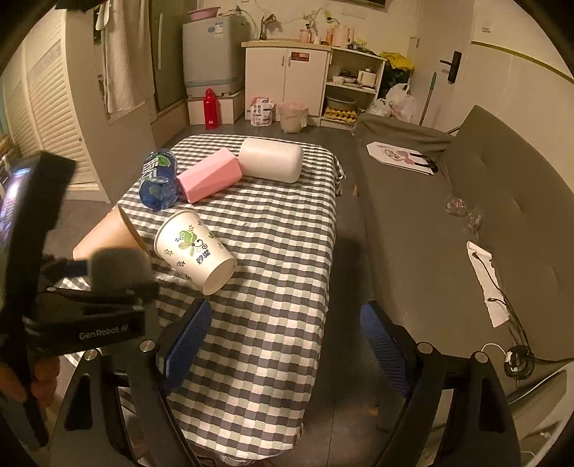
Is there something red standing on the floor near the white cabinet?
Yes, there is.
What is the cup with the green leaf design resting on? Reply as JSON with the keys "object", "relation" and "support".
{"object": "cup with green leaf design", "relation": "on", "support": "checkered tablecloth"}
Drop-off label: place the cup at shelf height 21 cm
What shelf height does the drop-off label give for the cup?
The label gives a shelf height of 21 cm.
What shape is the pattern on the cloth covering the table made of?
Small squares (checks)
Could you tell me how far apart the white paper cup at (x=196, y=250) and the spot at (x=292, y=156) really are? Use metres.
0.219
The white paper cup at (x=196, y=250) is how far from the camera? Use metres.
0.212
